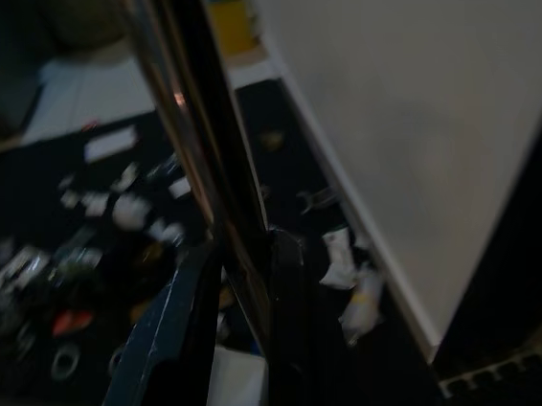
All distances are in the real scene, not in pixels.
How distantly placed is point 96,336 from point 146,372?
96.8cm

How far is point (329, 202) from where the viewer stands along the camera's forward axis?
1.04 metres

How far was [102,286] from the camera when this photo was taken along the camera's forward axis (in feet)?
3.13

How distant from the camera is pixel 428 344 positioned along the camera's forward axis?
705mm

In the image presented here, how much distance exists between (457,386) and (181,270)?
2.553 feet

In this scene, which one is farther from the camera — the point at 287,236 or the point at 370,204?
the point at 370,204

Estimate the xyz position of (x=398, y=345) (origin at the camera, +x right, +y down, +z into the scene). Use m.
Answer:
(0.255, 0.284, 0.767)

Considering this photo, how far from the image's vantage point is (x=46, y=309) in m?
0.95

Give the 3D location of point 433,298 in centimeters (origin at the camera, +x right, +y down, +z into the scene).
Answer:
(28.0, 16.4, 66.1)

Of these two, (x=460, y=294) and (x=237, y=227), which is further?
(x=460, y=294)

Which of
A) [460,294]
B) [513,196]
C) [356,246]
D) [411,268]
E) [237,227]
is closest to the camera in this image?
[237,227]

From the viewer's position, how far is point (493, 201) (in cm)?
41.9

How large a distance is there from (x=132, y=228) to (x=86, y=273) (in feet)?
0.56

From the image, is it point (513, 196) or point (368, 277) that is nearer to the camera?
point (513, 196)

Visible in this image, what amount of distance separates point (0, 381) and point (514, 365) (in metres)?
1.07

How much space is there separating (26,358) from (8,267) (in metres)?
0.30

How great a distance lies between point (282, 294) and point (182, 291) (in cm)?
2.1

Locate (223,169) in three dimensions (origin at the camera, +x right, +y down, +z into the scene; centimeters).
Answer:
(-1.1, -0.8, 8.7)

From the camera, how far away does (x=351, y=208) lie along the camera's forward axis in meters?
0.96

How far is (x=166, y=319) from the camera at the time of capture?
7.4 cm

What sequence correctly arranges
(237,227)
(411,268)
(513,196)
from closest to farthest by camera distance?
(237,227) → (513,196) → (411,268)

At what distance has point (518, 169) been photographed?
0.36 m

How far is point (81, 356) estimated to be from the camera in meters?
0.88
